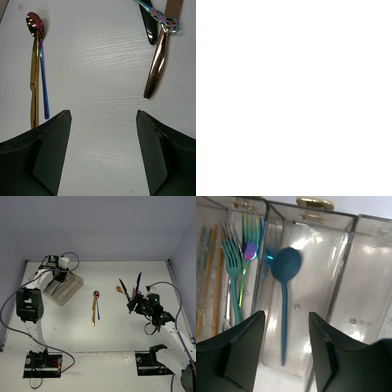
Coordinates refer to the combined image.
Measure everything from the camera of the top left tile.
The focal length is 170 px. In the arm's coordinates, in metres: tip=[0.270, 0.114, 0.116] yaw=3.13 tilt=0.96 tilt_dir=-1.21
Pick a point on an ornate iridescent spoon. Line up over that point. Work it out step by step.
Ornate iridescent spoon: at (139, 0)
Going straight down, the gripper lands at: (140, 105)
Error right in the image ≈ 0.003 m
Error up in the image ≈ 0.148 m
Image right, in the arm's axes = (cos(yaw), sin(yaw)) = (cos(3.13), sin(3.13)) = (-1.000, 0.012)
Image up, in the arm's axes = (-sin(yaw), cos(yaw)) = (-0.012, -1.000)
Move = error right * image right + error up * image up = 0.003 * (-1.000, 0.012) + 0.148 * (-0.012, -1.000) = (-0.005, -0.148) m
Target = tip + move = (0.270, 0.114) + (-0.005, -0.148) = (0.265, -0.034) m
Distance to move = sqrt((-0.005)^2 + (-0.148)^2) = 0.148 m
Lined up before moving (within 0.02 m)? 0.148 >= 0.02, so no
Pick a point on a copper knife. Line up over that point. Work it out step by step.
Copper knife: at (159, 57)
Going straight down, the gripper lands at: (140, 105)
Error right in the image ≈ 0.028 m
Error up in the image ≈ 0.064 m
Image right, in the arm's axes = (cos(yaw), sin(yaw)) = (cos(3.13), sin(3.13)) = (-1.000, 0.012)
Image up, in the arm's axes = (-sin(yaw), cos(yaw)) = (-0.012, -1.000)
Move = error right * image right + error up * image up = 0.028 * (-1.000, 0.012) + 0.064 * (-0.012, -1.000) = (-0.029, -0.064) m
Target = tip + move = (0.270, 0.114) + (-0.029, -0.064) = (0.241, 0.050) m
Distance to move = sqrt((-0.029)^2 + (-0.064)^2) = 0.070 m
Lined up before moving (within 0.02 m)? 0.070 >= 0.02, so no
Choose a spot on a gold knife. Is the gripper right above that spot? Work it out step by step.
Gold knife: at (33, 86)
Going straight down, the gripper lands at: (140, 105)
Error right in the image ≈ -0.219 m
Error up in the image ≈ 0.031 m
Image right, in the arm's axes = (cos(yaw), sin(yaw)) = (cos(3.13), sin(3.13)) = (-1.000, 0.012)
Image up, in the arm's axes = (-sin(yaw), cos(yaw)) = (-0.012, -1.000)
Move = error right * image right + error up * image up = -0.219 * (-1.000, 0.012) + 0.031 * (-0.012, -1.000) = (0.219, -0.034) m
Target = tip + move = (0.270, 0.114) + (0.219, -0.034) = (0.489, 0.080) m
Distance to move = sqrt(0.219^2 + (-0.034)^2) = 0.222 m
Lined up (within 0.02 m)? 0.222 >= 0.02, so no
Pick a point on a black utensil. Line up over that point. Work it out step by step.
Black utensil: at (146, 16)
Going straight down, the gripper lands at: (140, 105)
Error right in the image ≈ 0.012 m
Error up in the image ≈ 0.124 m
Image right, in the arm's axes = (cos(yaw), sin(yaw)) = (cos(3.13), sin(3.13)) = (-1.000, 0.012)
Image up, in the arm's axes = (-sin(yaw), cos(yaw)) = (-0.012, -1.000)
Move = error right * image right + error up * image up = 0.012 * (-1.000, 0.012) + 0.124 * (-0.012, -1.000) = (-0.013, -0.124) m
Target = tip + move = (0.270, 0.114) + (-0.013, -0.124) = (0.257, -0.010) m
Distance to move = sqrt((-0.013)^2 + (-0.124)^2) = 0.125 m
Lined up before moving (within 0.02 m)? 0.125 >= 0.02, so no
